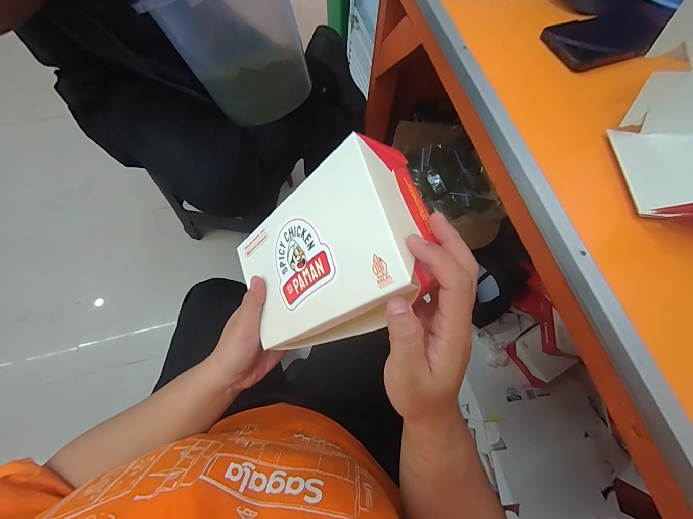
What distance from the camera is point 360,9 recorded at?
3.757 ft

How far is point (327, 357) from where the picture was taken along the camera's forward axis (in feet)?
1.865

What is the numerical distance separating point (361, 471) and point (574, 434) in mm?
735

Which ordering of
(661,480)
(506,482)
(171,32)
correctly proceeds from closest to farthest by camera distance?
(661,480) < (171,32) < (506,482)

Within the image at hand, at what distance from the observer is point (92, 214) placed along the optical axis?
1526 millimetres

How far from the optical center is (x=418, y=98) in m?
0.810

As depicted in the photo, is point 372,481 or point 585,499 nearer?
point 372,481

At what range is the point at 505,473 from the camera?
0.674 metres

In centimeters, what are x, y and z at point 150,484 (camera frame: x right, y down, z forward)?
(-14.0, 16.1, 20.9)

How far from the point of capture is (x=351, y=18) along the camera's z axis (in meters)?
1.186

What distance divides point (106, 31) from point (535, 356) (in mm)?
1137

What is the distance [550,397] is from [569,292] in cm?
61.9

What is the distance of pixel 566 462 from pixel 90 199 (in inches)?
83.63

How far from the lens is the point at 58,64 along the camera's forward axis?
0.562 m

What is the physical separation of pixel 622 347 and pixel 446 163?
634 mm

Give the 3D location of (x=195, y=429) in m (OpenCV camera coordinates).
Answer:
(-0.147, 0.166, 0.285)

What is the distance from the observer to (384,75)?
26.69 inches

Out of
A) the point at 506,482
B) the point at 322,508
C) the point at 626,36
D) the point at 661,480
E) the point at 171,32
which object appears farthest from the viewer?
the point at 506,482

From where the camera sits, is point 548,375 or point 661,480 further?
point 548,375

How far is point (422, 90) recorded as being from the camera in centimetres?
79.2

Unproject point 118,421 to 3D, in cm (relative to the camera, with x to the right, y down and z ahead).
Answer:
(-22.5, 16.0, 29.0)

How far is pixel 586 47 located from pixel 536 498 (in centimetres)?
87.5

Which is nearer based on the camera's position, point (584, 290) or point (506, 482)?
point (584, 290)
